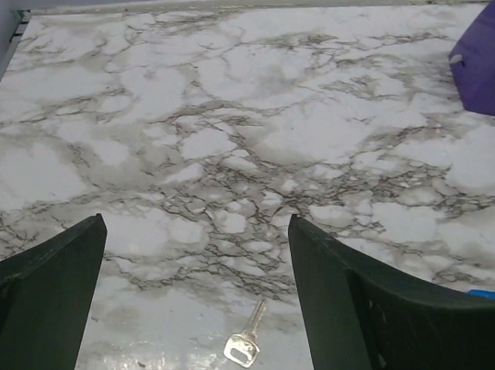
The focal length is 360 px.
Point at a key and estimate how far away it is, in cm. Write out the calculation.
Location: (242, 351)
Opposite edges: (234, 362), (265, 307)
Span in pixels = √((265 − 234)² + (362 − 307)²) = 63 px
Real span ≈ 4.8 cm
Distance = focal length × real span ÷ span in pixels = 360 × 4.8 ÷ 63 = 27.4 cm
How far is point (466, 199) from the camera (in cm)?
33.8
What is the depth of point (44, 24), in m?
0.519
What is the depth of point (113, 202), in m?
0.352
